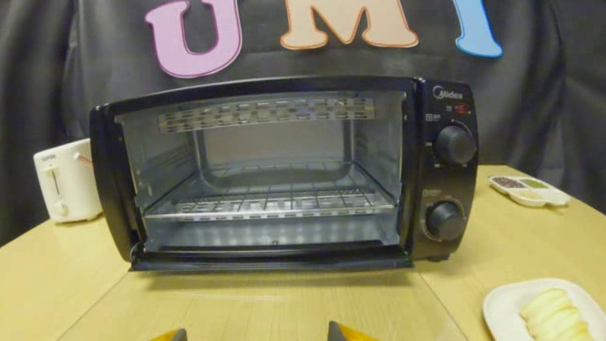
nearest pick (the spot at (376, 133), the spot at (146, 309)):
spot at (146, 309)
the spot at (75, 273) z distance from camera (cm):
27
real distance the spot at (75, 273) to the spot at (170, 258) (cm):
16
farther item, the spot at (170, 258) vs the spot at (381, 33):
spot at (381, 33)
measured distance the spot at (376, 133) to the spot at (146, 309) (cm):
33
the spot at (91, 303) depth value (cm):
22
the spot at (253, 87) depth (from camera) (cm):
23
true distance the spot at (91, 303) to the spot at (381, 33) (cm):
86
